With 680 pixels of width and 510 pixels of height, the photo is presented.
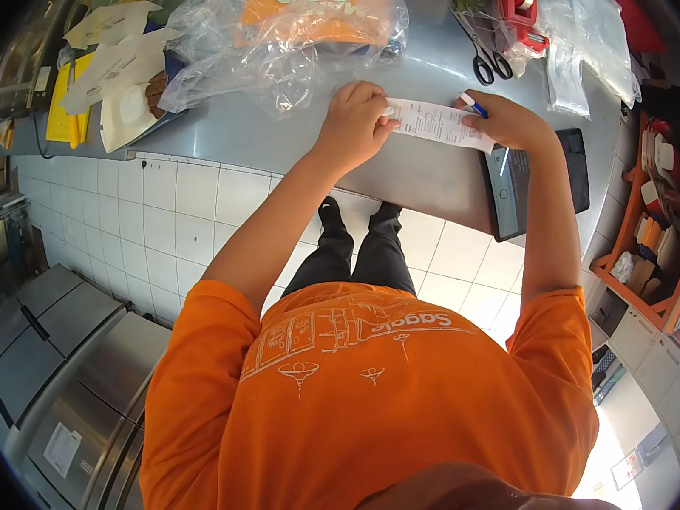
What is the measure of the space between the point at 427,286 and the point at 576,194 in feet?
3.61

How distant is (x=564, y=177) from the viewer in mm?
219

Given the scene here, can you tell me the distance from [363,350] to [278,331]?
77mm

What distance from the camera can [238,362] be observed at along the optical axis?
8.00 inches

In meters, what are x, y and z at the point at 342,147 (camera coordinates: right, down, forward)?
(0.003, -0.130, 0.298)

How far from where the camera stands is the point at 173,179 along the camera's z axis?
1267mm

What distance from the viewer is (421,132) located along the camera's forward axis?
13.01 inches

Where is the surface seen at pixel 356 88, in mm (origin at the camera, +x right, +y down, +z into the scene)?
(19, -217, 289)

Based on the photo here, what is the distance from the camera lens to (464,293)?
4.523ft

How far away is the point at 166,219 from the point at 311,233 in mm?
995

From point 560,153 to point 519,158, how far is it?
0.13 metres

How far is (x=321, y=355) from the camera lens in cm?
20.2

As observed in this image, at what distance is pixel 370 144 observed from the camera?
1.024 ft

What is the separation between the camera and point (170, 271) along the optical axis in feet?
4.98

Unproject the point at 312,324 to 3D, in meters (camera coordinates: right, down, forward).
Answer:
(-0.025, 0.063, 0.230)

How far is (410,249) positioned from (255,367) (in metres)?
1.24

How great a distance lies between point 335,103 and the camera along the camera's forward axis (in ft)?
1.00
